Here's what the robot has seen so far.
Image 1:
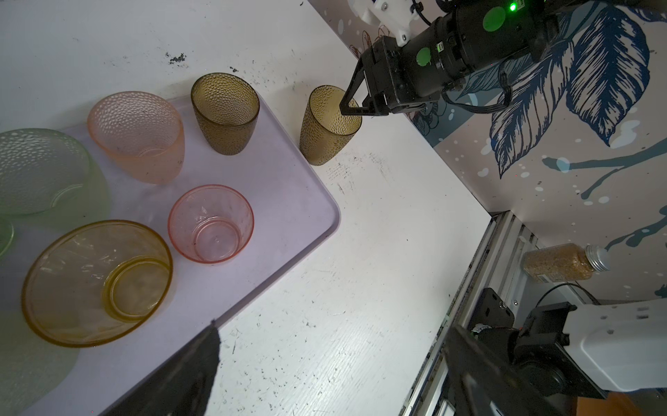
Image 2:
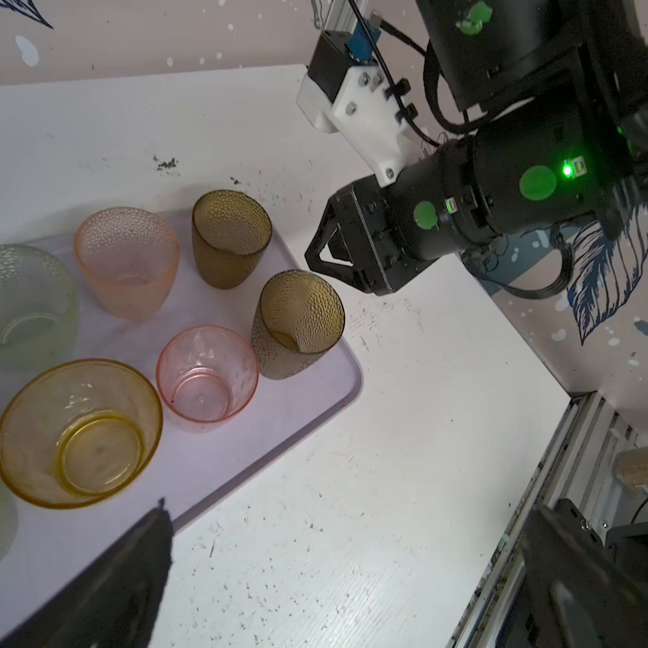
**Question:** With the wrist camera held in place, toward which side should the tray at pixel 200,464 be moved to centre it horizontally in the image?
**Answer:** right

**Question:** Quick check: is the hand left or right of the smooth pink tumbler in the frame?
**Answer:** right

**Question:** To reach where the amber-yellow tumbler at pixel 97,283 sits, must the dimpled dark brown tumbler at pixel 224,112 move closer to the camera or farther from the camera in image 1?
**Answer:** closer

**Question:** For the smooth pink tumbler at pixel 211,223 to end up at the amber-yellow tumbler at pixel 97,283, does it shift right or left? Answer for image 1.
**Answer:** left

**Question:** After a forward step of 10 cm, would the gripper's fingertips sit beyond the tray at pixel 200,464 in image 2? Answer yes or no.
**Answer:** no

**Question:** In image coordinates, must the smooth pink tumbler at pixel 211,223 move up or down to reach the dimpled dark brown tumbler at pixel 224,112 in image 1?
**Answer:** up

